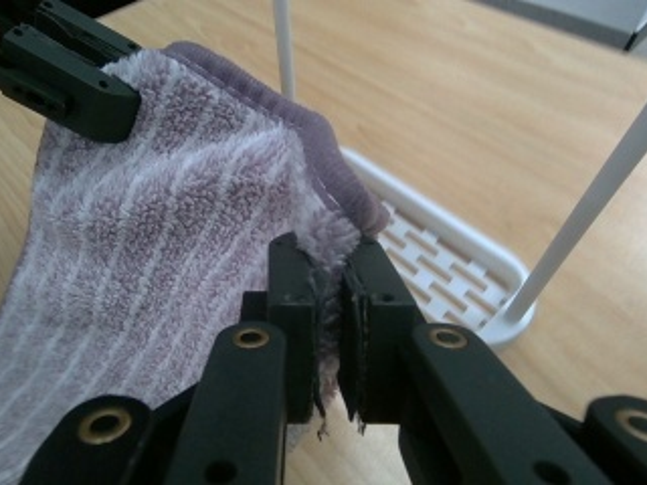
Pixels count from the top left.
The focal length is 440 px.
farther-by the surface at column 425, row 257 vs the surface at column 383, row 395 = 17.6 cm
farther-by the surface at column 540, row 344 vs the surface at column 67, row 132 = 9.5 cm
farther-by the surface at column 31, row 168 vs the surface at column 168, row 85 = 18.8 cm
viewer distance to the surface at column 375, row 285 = 8.1 cm
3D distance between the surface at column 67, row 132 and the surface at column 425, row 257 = 19.0 cm
